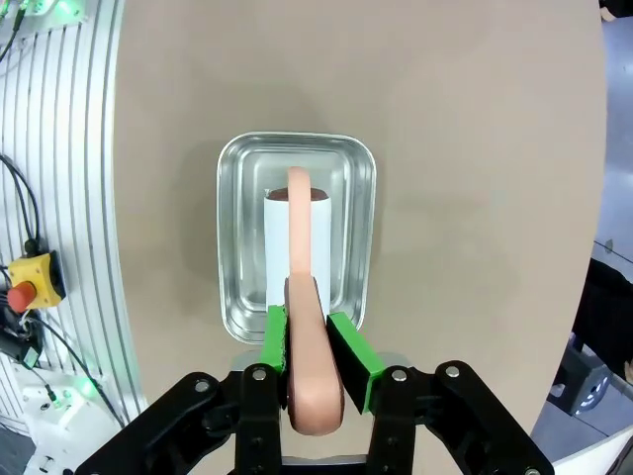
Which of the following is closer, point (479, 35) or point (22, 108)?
point (479, 35)

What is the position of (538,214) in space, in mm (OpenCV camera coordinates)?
(263, -35, 370)

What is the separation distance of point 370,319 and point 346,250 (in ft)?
0.342

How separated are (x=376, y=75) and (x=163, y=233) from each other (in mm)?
257

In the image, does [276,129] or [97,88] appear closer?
[276,129]

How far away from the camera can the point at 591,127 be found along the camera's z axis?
0.351 m

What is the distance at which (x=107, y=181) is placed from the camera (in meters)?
0.448

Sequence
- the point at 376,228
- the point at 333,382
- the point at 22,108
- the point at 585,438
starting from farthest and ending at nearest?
the point at 585,438 > the point at 22,108 > the point at 376,228 > the point at 333,382

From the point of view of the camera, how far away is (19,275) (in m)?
0.403

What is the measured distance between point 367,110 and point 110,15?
0.405 metres

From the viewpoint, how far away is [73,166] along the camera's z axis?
1.425 feet

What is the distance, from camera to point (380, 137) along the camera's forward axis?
332 mm

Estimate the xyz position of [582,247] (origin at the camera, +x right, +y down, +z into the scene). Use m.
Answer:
(0.357, 0.006, 0.391)

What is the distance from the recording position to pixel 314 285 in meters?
0.176

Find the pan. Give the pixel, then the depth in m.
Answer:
(298,157), 0.288 m

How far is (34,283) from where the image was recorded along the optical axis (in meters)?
0.413

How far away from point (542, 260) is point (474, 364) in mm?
158

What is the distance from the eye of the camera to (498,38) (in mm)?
315
